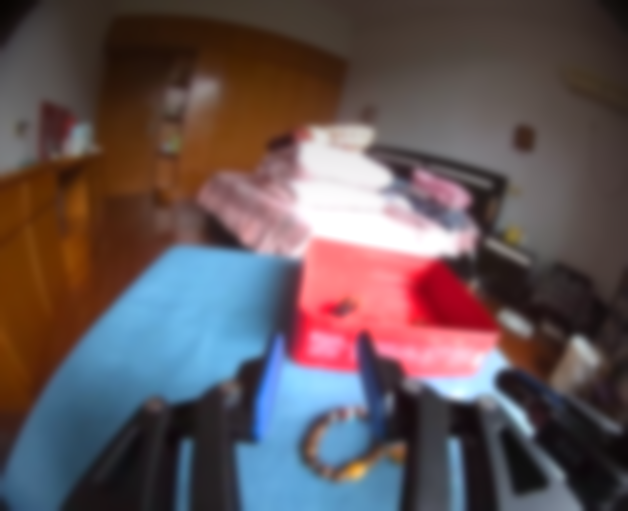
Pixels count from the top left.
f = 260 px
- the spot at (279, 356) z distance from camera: 0.11 m
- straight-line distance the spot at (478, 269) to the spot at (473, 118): 1.62 m
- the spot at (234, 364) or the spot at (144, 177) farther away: the spot at (144, 177)
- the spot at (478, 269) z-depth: 1.91 m
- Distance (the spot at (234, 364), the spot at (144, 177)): 3.81 m
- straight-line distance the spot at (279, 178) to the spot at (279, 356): 1.29 m
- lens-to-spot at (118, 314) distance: 0.25 m
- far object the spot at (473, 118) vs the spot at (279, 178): the spot at (473, 118)
